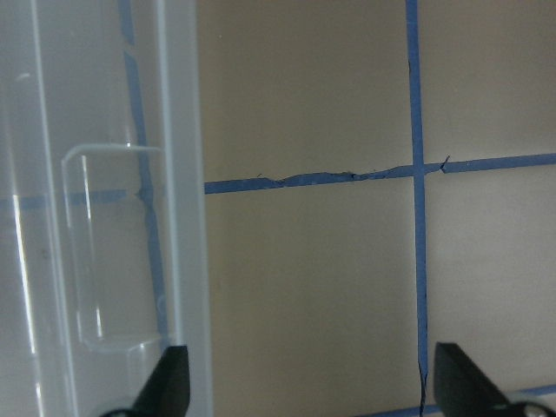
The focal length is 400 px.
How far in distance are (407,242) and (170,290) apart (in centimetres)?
21.9

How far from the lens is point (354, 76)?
34.6 centimetres

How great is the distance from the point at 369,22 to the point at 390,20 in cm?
1.8

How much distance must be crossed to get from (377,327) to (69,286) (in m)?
0.28

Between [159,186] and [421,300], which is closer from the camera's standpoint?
[159,186]

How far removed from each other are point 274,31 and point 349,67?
0.231 ft

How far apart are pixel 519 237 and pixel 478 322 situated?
92 mm

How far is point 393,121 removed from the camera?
35.6cm

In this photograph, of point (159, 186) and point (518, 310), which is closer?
point (159, 186)

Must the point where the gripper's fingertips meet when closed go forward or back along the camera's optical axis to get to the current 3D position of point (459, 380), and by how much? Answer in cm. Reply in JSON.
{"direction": "back", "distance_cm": 3.4}

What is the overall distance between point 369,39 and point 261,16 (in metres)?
0.09

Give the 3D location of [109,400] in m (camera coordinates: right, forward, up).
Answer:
(-0.157, 0.360, -0.176)

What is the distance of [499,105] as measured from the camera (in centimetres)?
36.4

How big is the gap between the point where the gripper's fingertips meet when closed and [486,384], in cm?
6.6

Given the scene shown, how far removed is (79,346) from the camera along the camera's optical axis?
35.0 cm

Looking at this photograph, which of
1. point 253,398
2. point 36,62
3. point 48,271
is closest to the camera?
point 36,62

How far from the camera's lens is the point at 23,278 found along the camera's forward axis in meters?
0.34

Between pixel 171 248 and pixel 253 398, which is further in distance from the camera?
pixel 253 398

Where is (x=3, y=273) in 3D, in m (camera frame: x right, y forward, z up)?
(-0.235, 0.335, -0.057)

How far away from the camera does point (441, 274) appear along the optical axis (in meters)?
0.38

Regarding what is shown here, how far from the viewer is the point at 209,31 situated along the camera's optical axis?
32.8 centimetres

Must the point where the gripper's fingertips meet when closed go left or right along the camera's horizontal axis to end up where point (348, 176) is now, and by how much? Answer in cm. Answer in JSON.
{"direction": "right", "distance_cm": 4.8}

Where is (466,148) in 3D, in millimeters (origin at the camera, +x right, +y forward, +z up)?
(167, 367, 52)

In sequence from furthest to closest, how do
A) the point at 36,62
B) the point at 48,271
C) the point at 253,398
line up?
the point at 253,398, the point at 48,271, the point at 36,62

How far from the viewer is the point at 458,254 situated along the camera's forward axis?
0.38 meters

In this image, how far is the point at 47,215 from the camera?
33.3cm

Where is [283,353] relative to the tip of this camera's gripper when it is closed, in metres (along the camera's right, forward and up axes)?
(-0.010, 0.213, -0.077)
